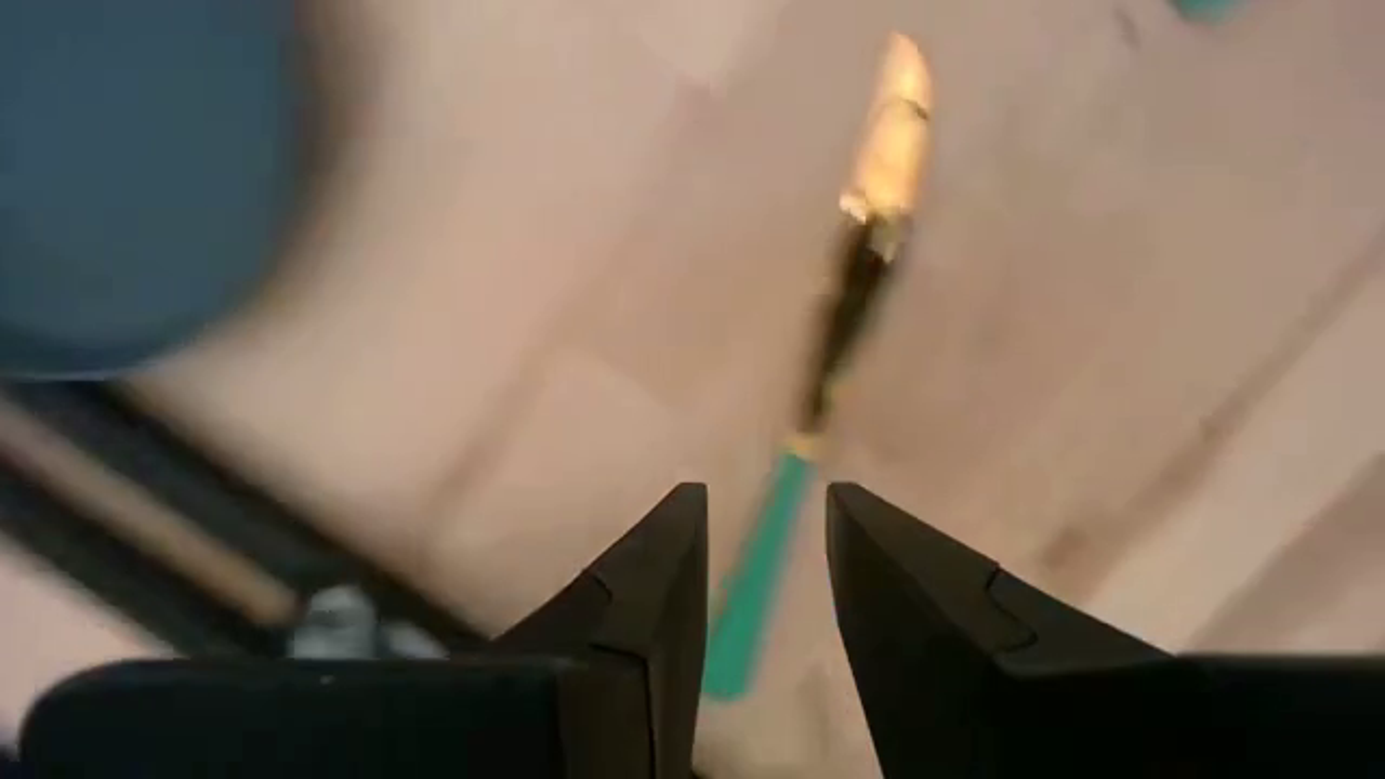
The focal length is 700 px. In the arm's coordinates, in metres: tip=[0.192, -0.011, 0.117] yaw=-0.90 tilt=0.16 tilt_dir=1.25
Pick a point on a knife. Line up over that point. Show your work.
Knife: at (834, 371)
Where the gripper would land: (763, 370)
Offset right in the picture ≈ 0.023 m
Offset up in the picture ≈ 0.001 m
Picture right, in the arm's axes = (cos(yaw), sin(yaw)) = (cos(-0.90), sin(-0.90)) = (0.622, -0.783)
Picture up, in the arm's axes = (-sin(yaw), cos(yaw)) = (0.783, 0.622)
Move = offset right × picture right + offset up × picture up = 0.023 × (0.622, -0.783) + 0.001 × (0.783, 0.622) = (0.015, -0.017) m
Target = tip + move = (0.192, -0.011) + (0.015, -0.017) = (0.207, -0.028) m
Distance to move = √(0.015² + (-0.017)²) = 0.023 m
Lined up before moving (within 0.02 m)? 0.023 ≥ 0.02, so no
